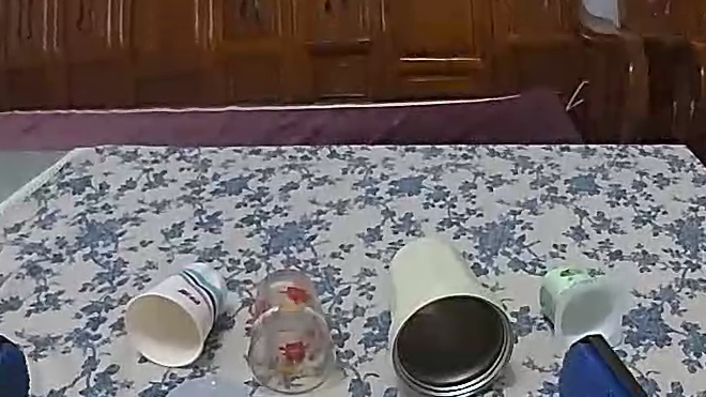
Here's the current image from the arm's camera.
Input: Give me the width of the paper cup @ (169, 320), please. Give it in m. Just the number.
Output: 0.092
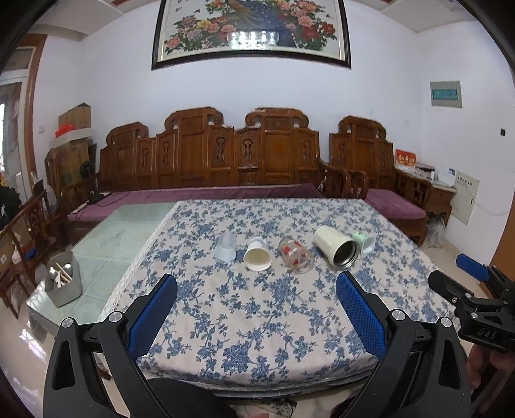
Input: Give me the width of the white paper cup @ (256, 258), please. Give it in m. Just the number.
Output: 0.065
